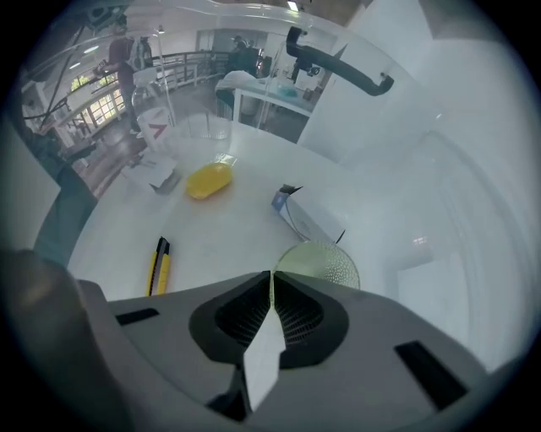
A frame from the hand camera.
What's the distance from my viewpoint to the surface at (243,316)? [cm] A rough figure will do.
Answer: The depth is 7 centimetres.
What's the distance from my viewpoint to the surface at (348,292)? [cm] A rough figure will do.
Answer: The depth is 7 centimetres.
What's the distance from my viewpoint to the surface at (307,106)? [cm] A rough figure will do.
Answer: The depth is 69 centimetres.
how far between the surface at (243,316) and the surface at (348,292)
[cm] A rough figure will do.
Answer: It comes to 7 centimetres.
